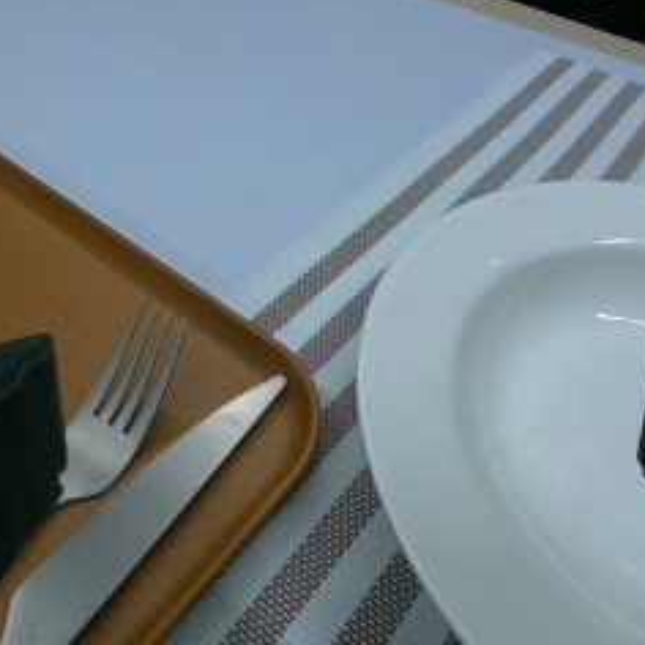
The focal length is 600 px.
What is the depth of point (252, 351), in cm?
20.3
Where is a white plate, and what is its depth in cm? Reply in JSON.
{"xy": [534, 296], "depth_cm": 21.4}
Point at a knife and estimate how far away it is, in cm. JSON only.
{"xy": [66, 588], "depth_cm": 15.2}
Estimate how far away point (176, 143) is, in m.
0.30
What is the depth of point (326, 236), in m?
0.26
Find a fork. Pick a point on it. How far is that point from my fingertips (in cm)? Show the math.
Where the fingertips would meet: at (343, 350), depth: about 11.2 cm
Fork: at (107, 430), depth: about 18.2 cm
Forward = object depth - fingertip depth = 18.2 - 11.2 = 7.0 cm
Right of the fingertips: about -6.7 cm
Down from the fingertips: about 2.9 cm
Total distance = sqrt(forward^2 + right^2 + down^2) = sqrt(7.0^2 + (-6.7)^2 + 2.9^2) = 10.1 cm
